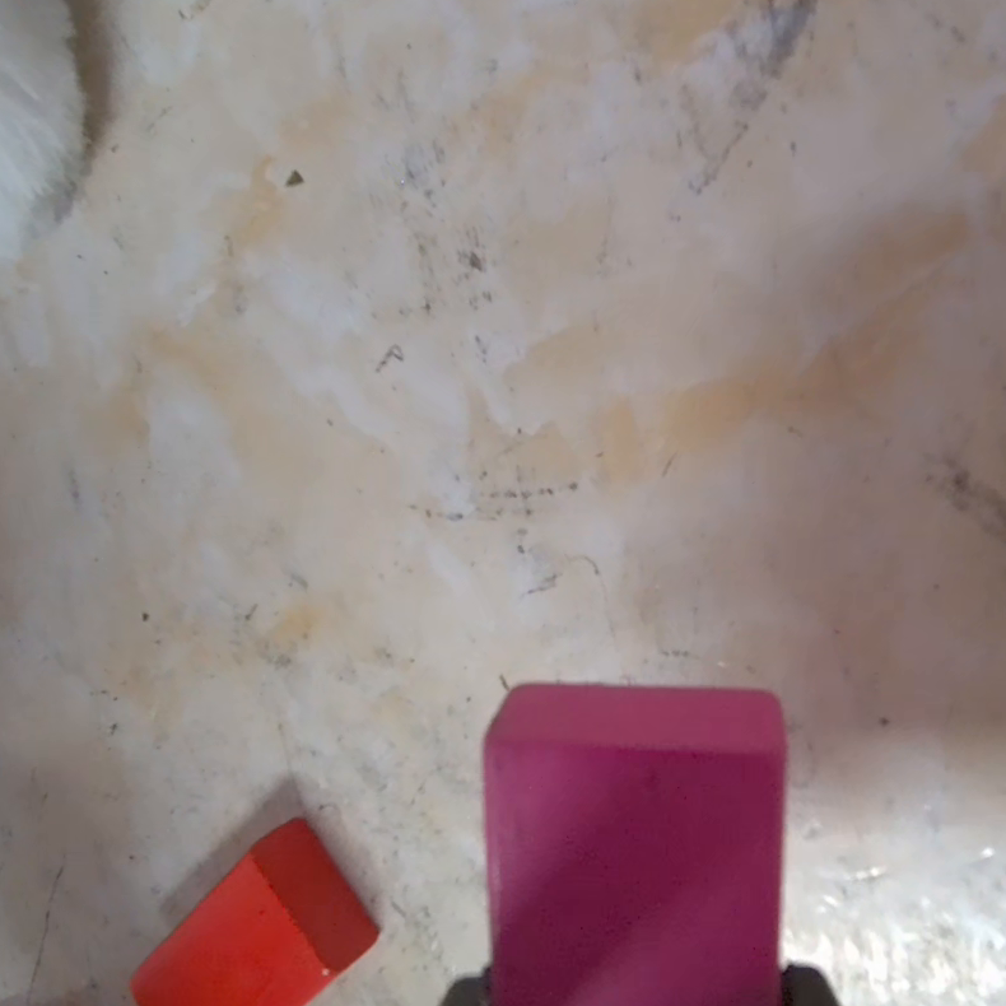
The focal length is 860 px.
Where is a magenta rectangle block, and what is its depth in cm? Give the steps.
Location: (632, 778)
Opposite edges: (492, 993), (778, 1000)
Size in the image = √((778 - 492)² + (1000 - 993)²) = 286 px
Actual size ≈ 3.0 cm
Depth = focal length × actual size / size in the image = 860 × 3.0 / 286 = 9.0 cm
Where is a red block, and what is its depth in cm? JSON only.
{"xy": [275, 932], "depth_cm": 17.3}
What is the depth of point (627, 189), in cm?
13.1
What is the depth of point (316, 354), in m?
0.162
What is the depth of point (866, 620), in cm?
12.4
